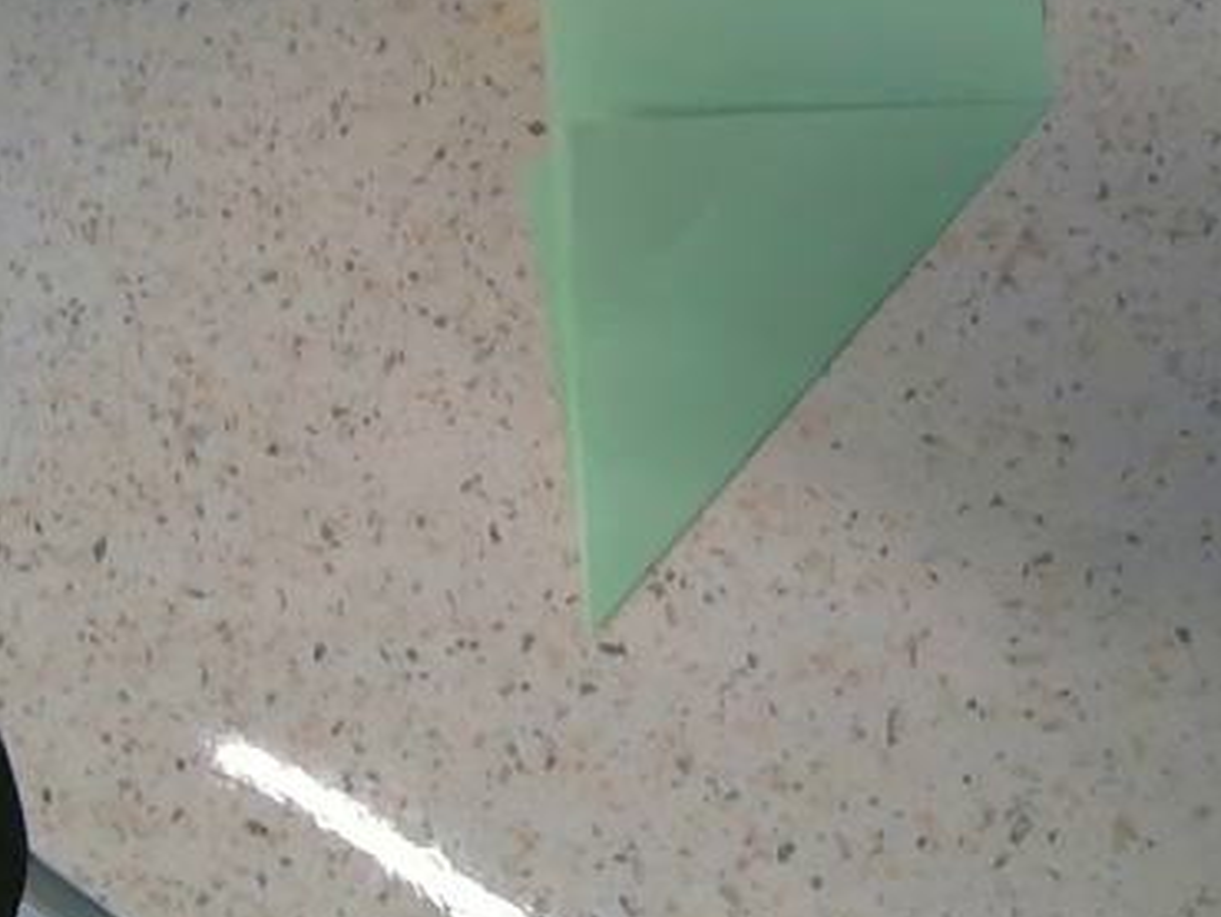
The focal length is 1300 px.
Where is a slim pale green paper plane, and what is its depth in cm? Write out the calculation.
Position in the image: (792, 1)
Endpoints: (553, 136), (1050, 80)
Size in pixels = sqrt((1050 - 553)^2 + (136 - 80)^2) = 500 px
Actual size ≈ 10.2 cm
Distance from the camera = focal length * actual size / size in pixels = 1300 * 10.2 / 500 = 26.5 cm
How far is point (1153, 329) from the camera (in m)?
0.235
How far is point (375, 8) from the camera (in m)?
0.303
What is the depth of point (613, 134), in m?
0.275
